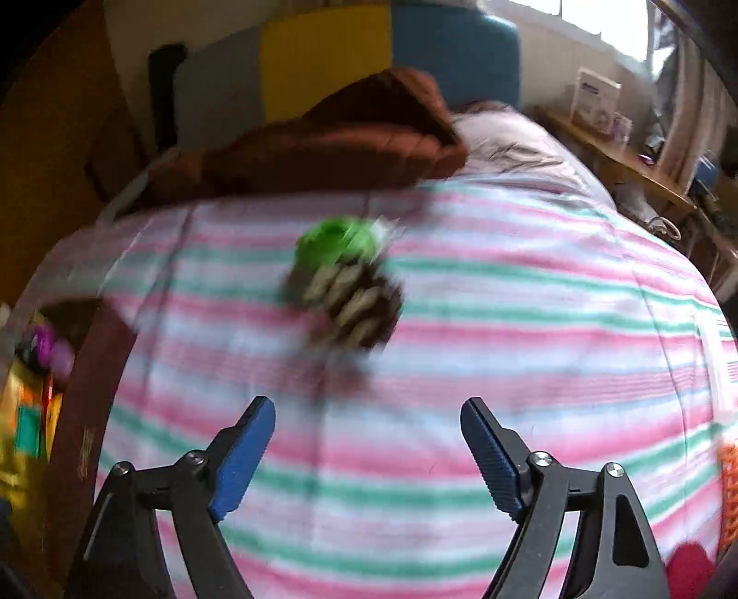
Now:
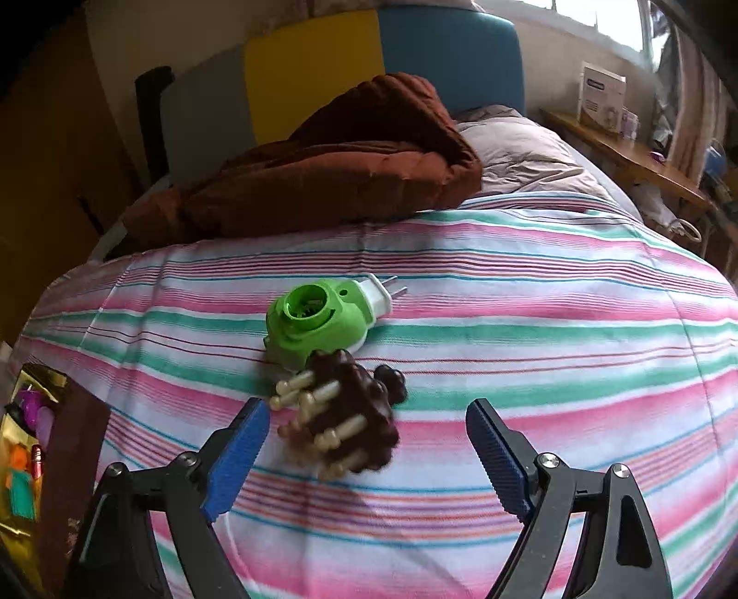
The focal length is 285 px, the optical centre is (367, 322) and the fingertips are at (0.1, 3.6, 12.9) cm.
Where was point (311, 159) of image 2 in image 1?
[328, 134]
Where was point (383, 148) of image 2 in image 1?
[388, 130]
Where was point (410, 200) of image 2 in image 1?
[409, 173]
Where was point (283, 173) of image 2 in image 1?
[306, 142]
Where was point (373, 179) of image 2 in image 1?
[380, 155]
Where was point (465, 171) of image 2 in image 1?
[453, 152]
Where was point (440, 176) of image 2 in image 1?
[434, 155]
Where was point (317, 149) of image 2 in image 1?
[332, 126]
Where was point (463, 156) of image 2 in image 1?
[452, 139]
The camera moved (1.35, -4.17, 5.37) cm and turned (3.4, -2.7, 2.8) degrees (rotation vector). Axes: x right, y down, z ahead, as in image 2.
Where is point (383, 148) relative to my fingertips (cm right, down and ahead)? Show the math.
Match in image 1: (388, 130)
Lens distortion: too large to triangulate
Depth ~ 24.1 cm
Right of the camera ~ 1.5 cm
Down from the camera ~ -17.0 cm
From the fingertips = (right, down, depth) - fingertips = (1.5, -17.0, 24.1) - (0.1, 3.6, 12.9) = (1.4, -20.6, 11.2) cm
Between the fingers? no
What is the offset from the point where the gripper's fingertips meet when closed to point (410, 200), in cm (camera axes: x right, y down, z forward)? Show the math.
Match in image 1: (409, 173)
Lens distortion: too large to triangulate
Depth ~ 21.9 cm
Right of the camera ~ 3.6 cm
Down from the camera ~ -10.1 cm
From the fingertips = (right, down, depth) - fingertips = (3.6, -10.1, 21.9) - (0.1, 3.6, 12.9) = (3.5, -13.7, 9.0) cm
Between the fingers? no
